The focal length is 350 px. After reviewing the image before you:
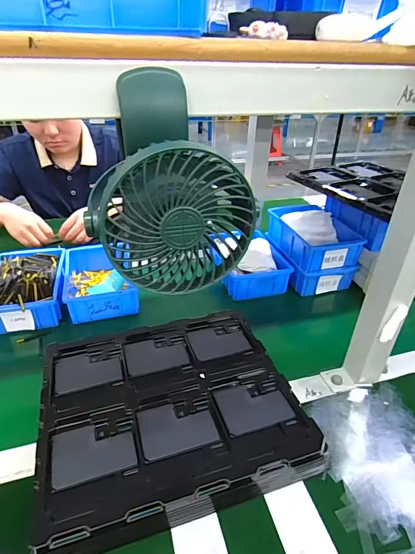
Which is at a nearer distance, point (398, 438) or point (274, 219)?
point (398, 438)

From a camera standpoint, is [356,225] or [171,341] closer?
[171,341]

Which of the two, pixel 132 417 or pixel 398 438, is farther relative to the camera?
pixel 398 438

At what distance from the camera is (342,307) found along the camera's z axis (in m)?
0.81

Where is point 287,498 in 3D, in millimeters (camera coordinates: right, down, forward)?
(93, 257, 403)

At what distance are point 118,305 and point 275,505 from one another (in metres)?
0.41

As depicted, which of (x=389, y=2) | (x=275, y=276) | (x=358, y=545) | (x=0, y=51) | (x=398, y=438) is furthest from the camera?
(x=275, y=276)

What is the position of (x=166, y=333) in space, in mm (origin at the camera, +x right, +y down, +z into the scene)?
(-68, 93, 571)

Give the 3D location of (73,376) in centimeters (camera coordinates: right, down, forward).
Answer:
(-19.0, 14.1, 49.2)

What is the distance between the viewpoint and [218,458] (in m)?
0.40

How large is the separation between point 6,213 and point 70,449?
644mm

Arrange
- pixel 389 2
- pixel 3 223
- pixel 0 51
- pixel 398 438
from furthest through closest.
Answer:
pixel 3 223 → pixel 398 438 → pixel 389 2 → pixel 0 51

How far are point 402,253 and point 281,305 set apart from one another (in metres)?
0.39

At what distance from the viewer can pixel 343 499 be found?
409mm

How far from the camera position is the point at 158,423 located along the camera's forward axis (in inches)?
17.02

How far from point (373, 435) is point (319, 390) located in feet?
0.30

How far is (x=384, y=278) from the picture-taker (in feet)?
1.49

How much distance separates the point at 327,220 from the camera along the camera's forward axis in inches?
31.77

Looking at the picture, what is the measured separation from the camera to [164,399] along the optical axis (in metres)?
0.46

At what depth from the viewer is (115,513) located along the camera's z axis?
344 mm

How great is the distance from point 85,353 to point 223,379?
0.21 metres

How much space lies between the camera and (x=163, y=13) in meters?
0.27
